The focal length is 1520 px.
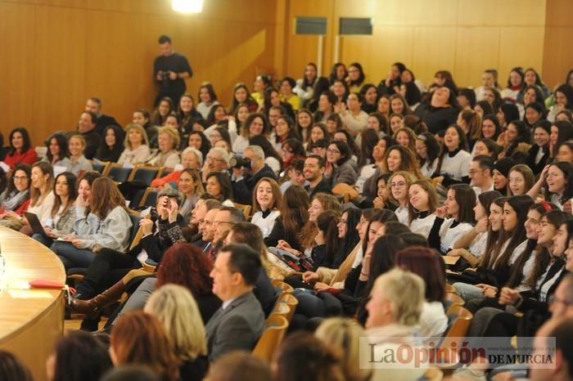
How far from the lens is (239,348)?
645 cm

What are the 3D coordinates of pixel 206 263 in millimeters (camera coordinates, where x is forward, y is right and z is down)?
(7345, -385, 353)

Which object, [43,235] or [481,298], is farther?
[43,235]

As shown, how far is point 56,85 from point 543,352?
14718 mm

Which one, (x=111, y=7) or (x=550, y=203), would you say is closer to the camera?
(x=550, y=203)

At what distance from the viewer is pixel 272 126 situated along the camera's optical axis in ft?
55.5

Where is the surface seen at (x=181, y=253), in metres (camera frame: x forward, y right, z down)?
(7.29, -0.50, 0.30)

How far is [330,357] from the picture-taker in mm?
4484

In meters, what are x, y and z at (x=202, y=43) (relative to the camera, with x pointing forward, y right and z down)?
(21.96, -1.21, -2.12)

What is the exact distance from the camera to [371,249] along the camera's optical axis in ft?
27.0

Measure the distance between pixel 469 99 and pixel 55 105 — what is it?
5.61 metres

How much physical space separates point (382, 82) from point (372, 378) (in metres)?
14.7

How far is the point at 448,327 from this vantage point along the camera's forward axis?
699 centimetres

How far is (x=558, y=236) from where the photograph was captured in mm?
8007

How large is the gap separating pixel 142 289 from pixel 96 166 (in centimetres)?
712

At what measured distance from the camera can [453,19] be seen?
21.5 metres

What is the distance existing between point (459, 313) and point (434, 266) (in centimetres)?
43

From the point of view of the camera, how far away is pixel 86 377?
4881 mm

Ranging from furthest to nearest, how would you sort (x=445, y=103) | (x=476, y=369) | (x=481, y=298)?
(x=445, y=103) → (x=481, y=298) → (x=476, y=369)

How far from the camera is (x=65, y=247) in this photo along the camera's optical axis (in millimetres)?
11304

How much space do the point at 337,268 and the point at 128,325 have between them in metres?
4.53

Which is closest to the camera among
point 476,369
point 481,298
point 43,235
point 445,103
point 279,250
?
point 476,369

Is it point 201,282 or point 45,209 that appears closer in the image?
point 201,282
